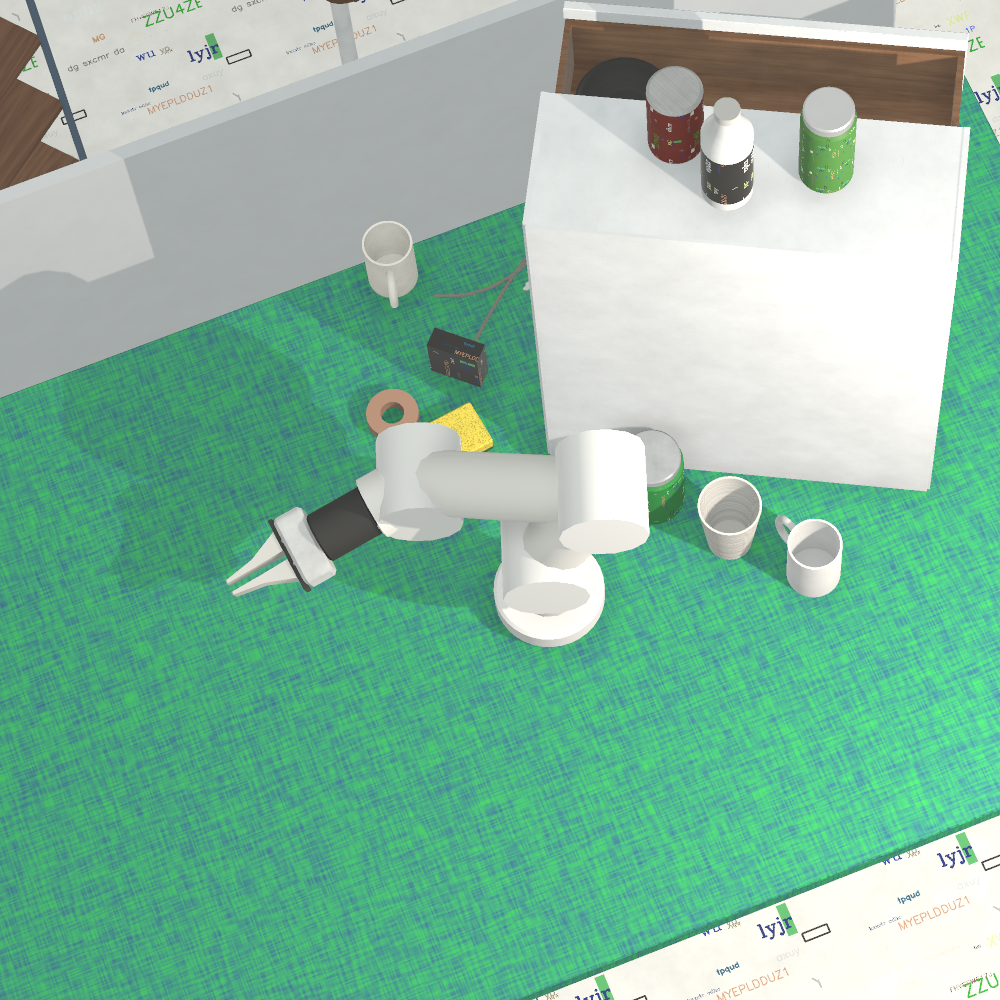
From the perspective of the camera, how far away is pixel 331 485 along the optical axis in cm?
487.2

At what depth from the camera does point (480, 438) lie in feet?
15.944

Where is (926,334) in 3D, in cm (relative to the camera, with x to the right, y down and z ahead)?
(51.1, -19.8, 439.1)

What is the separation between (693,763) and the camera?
4.689m

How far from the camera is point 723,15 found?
4374mm

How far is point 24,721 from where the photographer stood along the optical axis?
15.633 ft

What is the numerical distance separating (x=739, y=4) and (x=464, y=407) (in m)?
0.742

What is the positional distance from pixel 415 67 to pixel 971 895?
5.114 ft

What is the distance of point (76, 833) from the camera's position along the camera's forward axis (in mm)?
4700

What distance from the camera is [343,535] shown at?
4686 millimetres

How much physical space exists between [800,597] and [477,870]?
1.823 ft

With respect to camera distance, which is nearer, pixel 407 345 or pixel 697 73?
pixel 697 73

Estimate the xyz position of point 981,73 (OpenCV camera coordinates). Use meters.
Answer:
(0.803, -0.711, 6.106)

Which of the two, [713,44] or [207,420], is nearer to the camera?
[713,44]

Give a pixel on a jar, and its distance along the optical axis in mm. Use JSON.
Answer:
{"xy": [827, 140], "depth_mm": 4141}

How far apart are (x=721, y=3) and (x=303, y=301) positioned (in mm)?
732

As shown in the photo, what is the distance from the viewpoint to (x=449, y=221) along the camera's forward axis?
5395 mm
